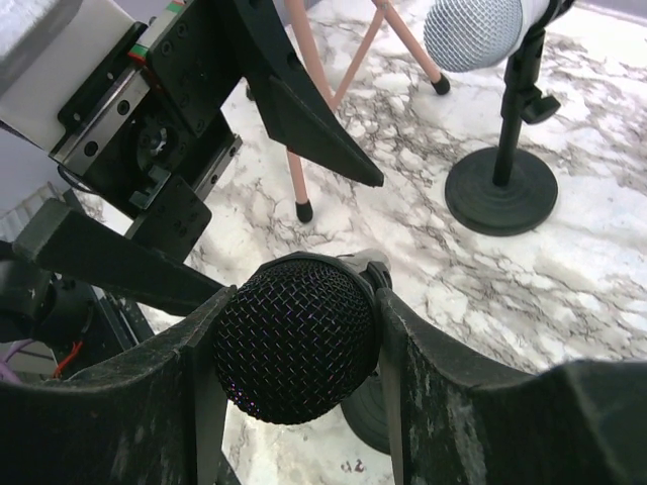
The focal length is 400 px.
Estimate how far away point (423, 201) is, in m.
0.454
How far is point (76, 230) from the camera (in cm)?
12.9
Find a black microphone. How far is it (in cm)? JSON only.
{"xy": [297, 338], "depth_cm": 10.0}
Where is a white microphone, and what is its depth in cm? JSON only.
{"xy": [470, 34], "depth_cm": 19.3}
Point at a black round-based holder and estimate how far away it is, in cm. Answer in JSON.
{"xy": [499, 189], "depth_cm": 41.2}
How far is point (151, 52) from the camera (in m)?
0.144
